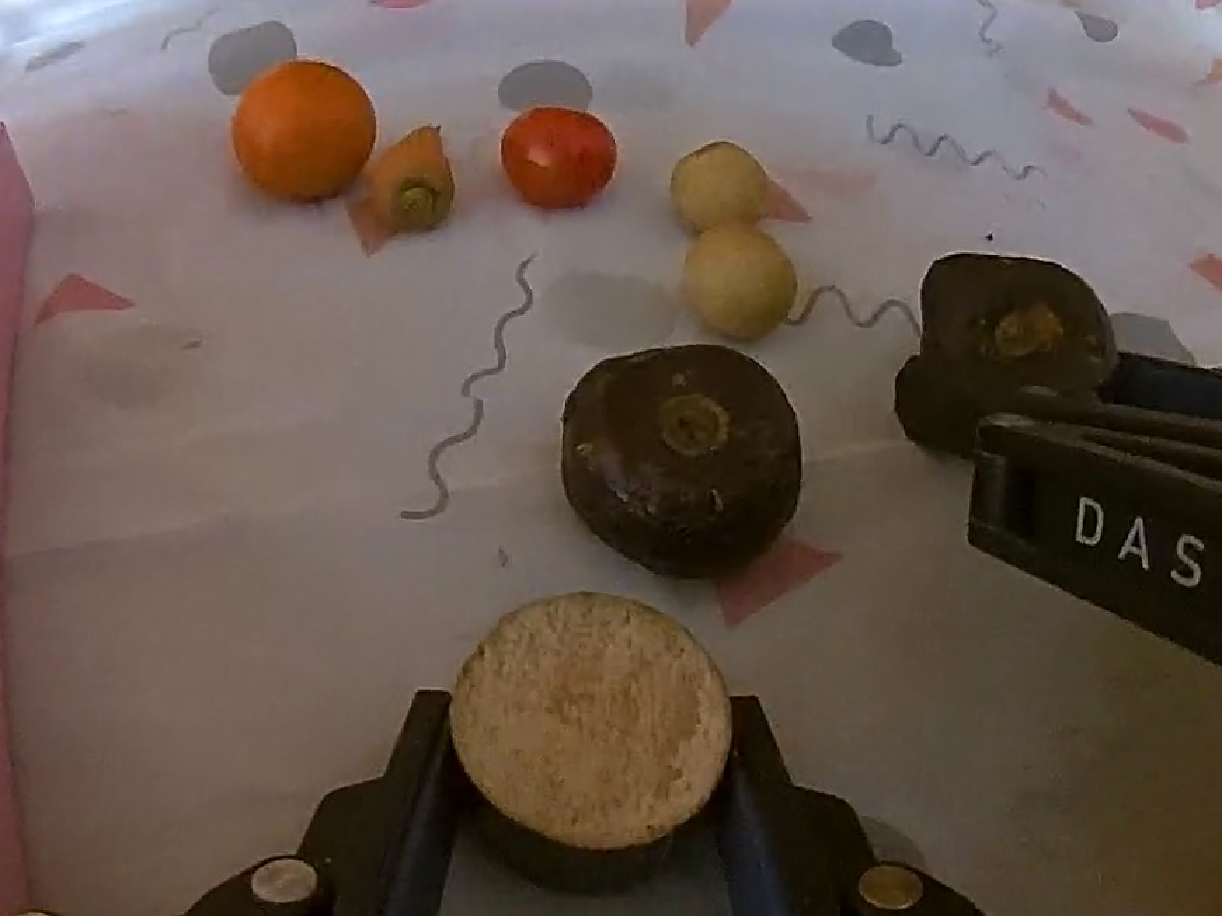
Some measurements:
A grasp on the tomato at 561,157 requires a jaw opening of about 3.0 cm.
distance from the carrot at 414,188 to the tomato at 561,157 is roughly 3.9 cm
